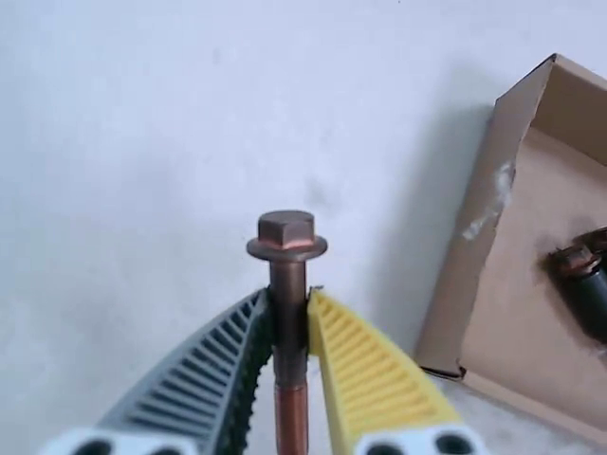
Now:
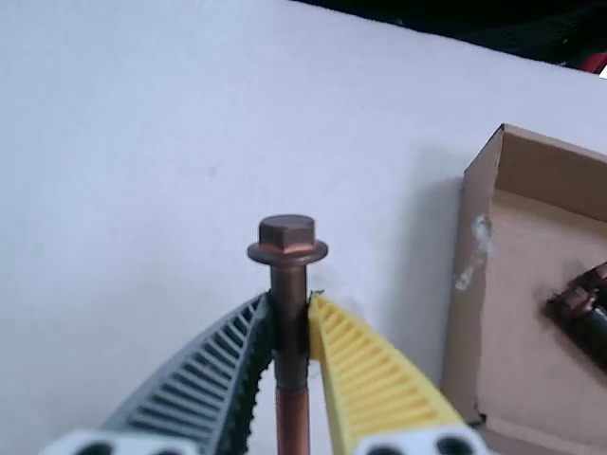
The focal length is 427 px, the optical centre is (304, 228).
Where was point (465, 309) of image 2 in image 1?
[465, 256]
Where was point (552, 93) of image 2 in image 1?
out of view
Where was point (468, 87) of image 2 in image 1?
out of view
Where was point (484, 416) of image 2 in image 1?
[463, 370]
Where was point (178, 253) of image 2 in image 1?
[171, 154]
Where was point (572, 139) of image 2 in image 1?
out of view
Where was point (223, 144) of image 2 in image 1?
[230, 27]
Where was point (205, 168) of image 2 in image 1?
[207, 55]
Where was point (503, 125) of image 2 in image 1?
[554, 56]
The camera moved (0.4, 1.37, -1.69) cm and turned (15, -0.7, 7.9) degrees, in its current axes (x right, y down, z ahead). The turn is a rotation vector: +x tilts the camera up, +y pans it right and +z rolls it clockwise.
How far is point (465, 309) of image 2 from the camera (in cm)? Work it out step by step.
Match in image 1: (465, 256)
Lens distortion: small
Corrected for the turn = (465, 256) rotated by (-15, 0.7, -7.9) degrees = (489, 348)
Parallax in y = 348 − 309 = 39 px
Pixels from centre = 348 − 228 = 120 px
Depth = (focal length × move down − pixels from centre × move ahead) ÷ parallax = (427 × 1.37 − 120 × (-1.69)) ÷ 39 = (584.99 − (-202.8)) ÷ 39 = 787.79 ÷ 39 = 20.2 cm
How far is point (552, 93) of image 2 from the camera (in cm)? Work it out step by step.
Match in image 1: out of view, so can't triangulate
Depth ≈ 31.9 cm
